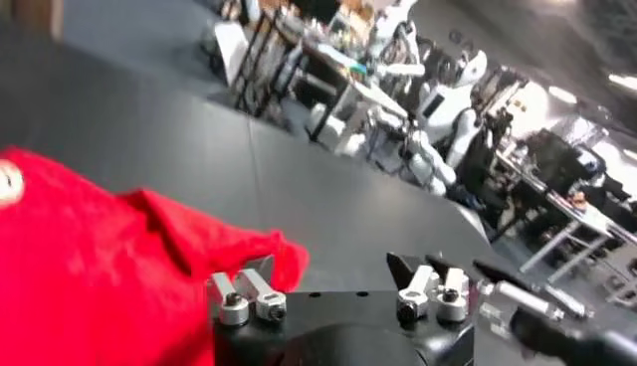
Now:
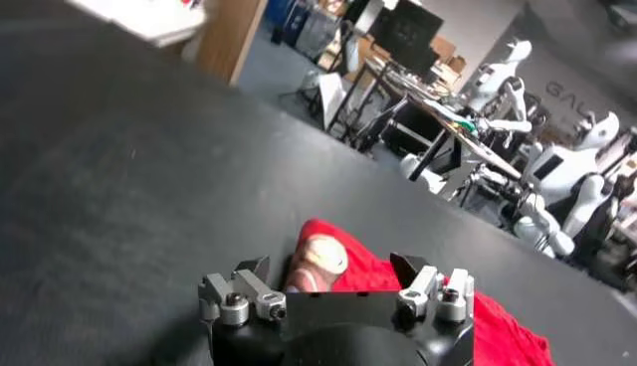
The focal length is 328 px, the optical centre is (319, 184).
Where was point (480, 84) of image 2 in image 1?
[377, 29]
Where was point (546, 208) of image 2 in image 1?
[432, 143]
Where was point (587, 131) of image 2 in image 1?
[462, 69]
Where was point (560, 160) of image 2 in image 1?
[442, 98]
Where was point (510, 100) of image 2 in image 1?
[404, 45]
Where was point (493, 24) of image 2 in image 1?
out of view
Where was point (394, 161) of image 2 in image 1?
[305, 113]
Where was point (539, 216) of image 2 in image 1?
[424, 151]
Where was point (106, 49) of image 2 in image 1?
out of view
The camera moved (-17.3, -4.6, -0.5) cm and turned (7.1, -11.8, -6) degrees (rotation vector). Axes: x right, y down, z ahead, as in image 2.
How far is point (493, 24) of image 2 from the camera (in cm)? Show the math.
In image 1: out of view, so can't triangulate
Depth by eye ~ 639.3 cm
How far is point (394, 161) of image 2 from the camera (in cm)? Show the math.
In image 1: (305, 113)
Lens distortion: small
With the camera's turn undone = (305, 113) rotated by (-7.1, 11.8, 6) degrees = (378, 156)
Shift in x = 378 - 394 = -16 px
Pixels from centre = 378 - 319 = 59 px
Depth = (focal length * move right - pixels from centre * move ahead) / shift = (328 * (-17.3) - 59 * (-0.5)) / (-16) = (-5674.4 - (-29.5)) / (-16) = -5644.9 / (-16) = 352.8 cm
